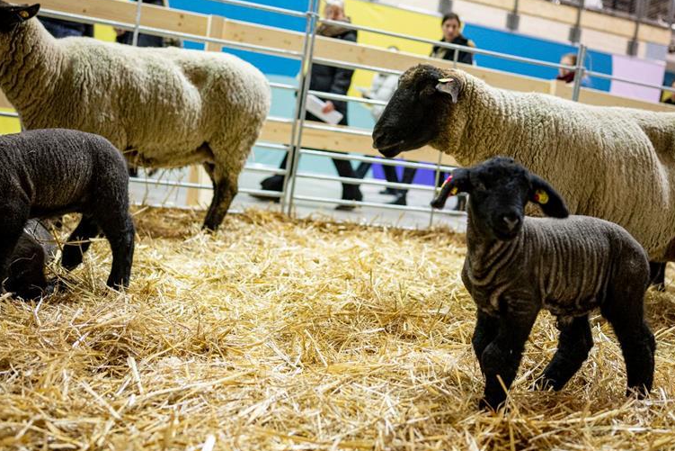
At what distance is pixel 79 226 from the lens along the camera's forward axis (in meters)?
3.63

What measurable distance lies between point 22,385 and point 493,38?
10323 millimetres

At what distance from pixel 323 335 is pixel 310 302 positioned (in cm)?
49

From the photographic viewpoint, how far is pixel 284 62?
9.35m

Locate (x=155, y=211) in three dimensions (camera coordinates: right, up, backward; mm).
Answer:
(-1555, 117, -5598)

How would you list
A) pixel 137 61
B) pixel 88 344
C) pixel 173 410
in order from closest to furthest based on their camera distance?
1. pixel 173 410
2. pixel 88 344
3. pixel 137 61

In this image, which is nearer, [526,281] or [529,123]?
[526,281]

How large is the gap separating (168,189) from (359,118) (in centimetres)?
451

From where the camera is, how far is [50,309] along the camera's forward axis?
2859 mm

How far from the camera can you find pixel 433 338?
3.15 m

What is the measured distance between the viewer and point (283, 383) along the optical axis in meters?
2.37

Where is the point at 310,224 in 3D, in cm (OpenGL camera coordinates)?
(-24, 1, -591)

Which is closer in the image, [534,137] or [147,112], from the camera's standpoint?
[534,137]

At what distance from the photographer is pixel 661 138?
13.0 ft

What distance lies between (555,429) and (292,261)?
8.17 ft

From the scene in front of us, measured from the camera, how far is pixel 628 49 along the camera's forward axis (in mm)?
13005

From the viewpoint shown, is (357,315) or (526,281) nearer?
(526,281)

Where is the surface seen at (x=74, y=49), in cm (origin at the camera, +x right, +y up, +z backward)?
(-169, 112, -415)

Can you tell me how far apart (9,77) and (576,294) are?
337 cm

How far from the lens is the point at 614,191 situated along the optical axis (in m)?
3.63

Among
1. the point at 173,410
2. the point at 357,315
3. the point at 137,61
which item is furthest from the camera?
the point at 137,61

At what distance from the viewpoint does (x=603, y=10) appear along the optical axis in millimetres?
13175

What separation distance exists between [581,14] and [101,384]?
12475 millimetres
